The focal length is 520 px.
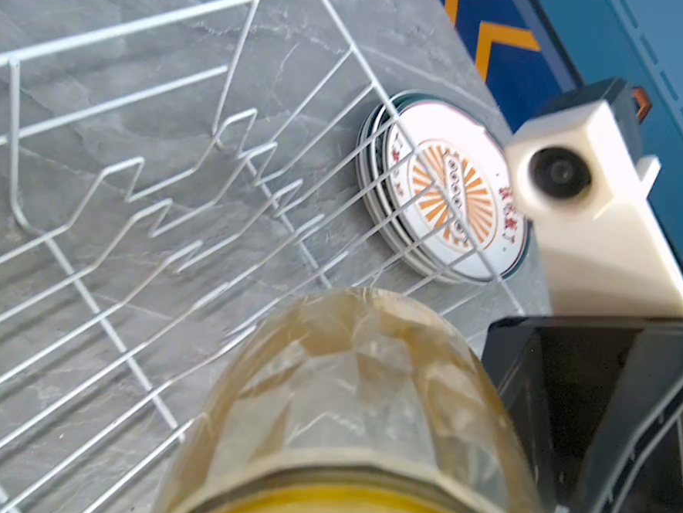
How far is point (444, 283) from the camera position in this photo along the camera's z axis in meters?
0.496

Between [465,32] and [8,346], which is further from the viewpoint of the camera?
[465,32]

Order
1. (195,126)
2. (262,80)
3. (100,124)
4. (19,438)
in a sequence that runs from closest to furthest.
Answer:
(19,438) < (100,124) < (195,126) < (262,80)

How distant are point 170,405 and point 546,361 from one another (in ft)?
0.754

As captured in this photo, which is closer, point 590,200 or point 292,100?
point 590,200

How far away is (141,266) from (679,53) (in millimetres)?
587

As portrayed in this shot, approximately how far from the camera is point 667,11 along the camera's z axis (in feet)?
1.840

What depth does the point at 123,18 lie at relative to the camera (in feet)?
1.305

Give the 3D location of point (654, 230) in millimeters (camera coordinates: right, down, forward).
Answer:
(106, -8, 175)

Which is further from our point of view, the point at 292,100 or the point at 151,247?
the point at 292,100

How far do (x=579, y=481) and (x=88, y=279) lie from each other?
0.958 ft

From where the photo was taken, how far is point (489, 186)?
53.0 cm

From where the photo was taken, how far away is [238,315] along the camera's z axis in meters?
0.370

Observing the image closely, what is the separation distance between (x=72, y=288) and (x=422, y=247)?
0.863 ft

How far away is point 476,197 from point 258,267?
0.792 feet

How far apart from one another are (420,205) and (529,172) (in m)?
0.284

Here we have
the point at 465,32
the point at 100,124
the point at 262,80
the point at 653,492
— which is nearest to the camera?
the point at 653,492

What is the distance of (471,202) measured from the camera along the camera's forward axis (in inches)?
20.06

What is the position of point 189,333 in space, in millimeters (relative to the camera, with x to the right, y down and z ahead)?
(-101, 48, 347)

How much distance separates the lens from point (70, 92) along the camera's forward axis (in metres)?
0.357

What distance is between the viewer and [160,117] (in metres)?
0.388

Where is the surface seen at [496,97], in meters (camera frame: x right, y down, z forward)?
(0.215, -0.204, 0.720)

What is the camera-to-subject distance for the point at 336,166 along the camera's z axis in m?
0.469
